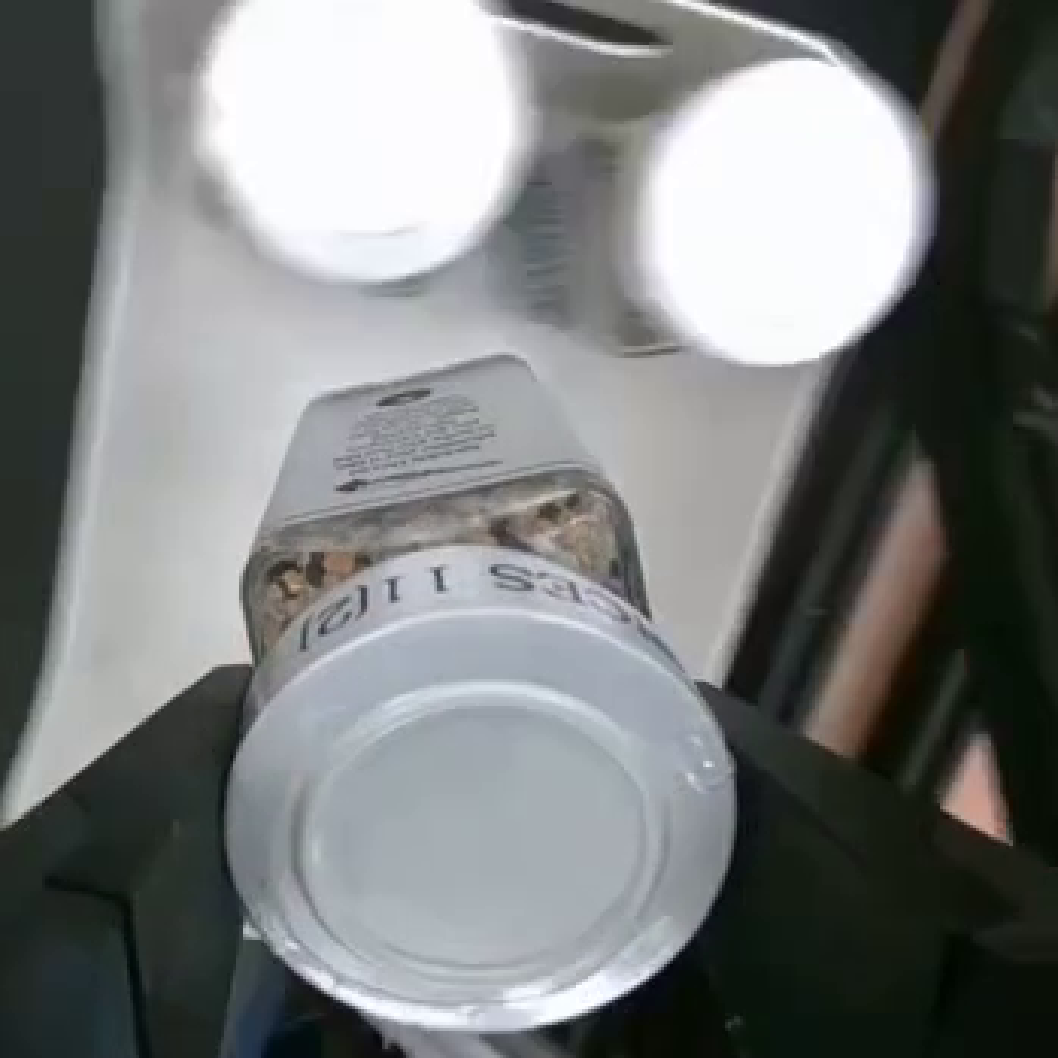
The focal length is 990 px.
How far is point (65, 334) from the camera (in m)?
0.252
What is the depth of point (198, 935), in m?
0.070
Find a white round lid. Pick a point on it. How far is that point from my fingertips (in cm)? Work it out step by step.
Where the fingertips would meet: at (480, 712), depth ≈ 10.9 cm
White round lid: at (783, 216), depth ≈ 15.6 cm
Forward = object depth - fingertip depth = 15.6 - 10.9 = 4.7 cm
Right of the fingertips ≈ 5.3 cm
Down from the fingertips ≈ -7.1 cm
Distance = √(forward² + right² + down²) = √(4.7² + 5.3² + (-7.1)²) = 10.0 cm
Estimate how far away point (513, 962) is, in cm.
8.8
